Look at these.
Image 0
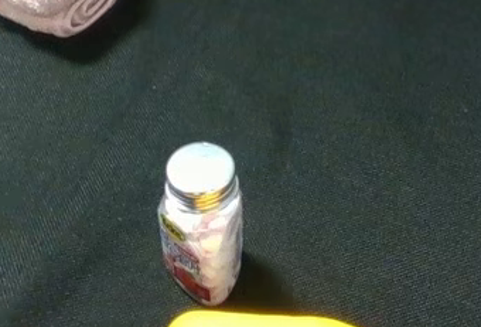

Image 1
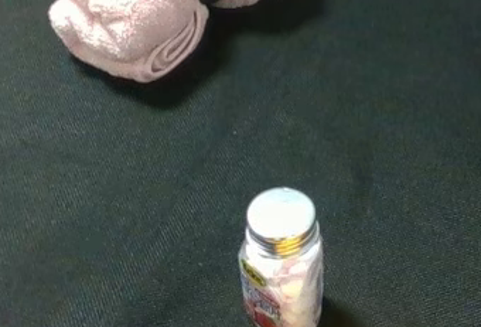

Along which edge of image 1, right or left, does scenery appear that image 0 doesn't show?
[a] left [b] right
[a]

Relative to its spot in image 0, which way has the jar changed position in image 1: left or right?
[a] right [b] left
[a]

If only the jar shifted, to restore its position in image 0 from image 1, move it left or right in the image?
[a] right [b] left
[b]

